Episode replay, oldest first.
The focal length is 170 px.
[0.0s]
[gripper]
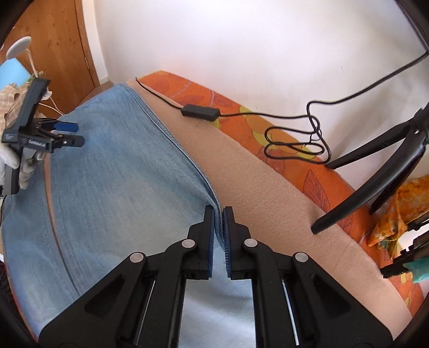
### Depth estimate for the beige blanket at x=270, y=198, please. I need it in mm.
182

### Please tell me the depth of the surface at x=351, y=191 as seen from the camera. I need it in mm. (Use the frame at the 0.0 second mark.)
190

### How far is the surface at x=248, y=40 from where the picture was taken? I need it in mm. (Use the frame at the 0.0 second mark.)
192

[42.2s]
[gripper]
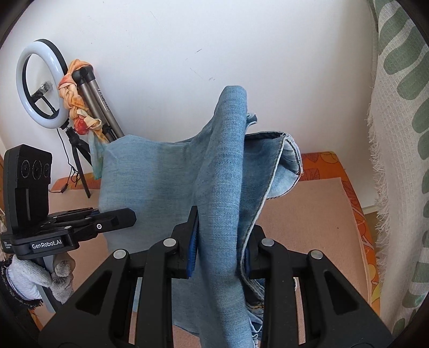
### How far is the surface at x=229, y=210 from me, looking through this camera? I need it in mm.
87

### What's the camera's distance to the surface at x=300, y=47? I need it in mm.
183

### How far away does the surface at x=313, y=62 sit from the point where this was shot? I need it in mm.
197

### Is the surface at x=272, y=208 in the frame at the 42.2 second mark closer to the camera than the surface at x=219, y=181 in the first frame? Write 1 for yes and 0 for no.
0

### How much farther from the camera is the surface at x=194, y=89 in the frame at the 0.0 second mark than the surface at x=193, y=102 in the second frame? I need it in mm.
44

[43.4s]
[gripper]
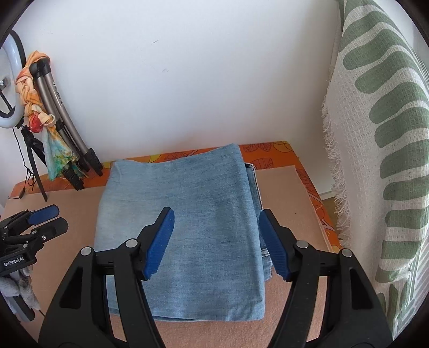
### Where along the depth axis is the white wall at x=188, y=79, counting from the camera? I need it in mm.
247

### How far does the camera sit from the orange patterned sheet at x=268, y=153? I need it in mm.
350

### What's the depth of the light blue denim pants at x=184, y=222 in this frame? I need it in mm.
207

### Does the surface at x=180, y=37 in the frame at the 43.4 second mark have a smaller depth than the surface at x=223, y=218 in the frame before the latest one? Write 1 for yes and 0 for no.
0

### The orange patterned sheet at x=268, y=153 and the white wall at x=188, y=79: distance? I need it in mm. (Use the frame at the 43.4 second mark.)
222

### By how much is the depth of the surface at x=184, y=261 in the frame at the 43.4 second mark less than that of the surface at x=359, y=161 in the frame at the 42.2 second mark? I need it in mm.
148

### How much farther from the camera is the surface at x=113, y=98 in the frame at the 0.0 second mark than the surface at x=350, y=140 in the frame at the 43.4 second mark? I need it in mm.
117

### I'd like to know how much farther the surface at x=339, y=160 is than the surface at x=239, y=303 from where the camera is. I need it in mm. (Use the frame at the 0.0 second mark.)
77

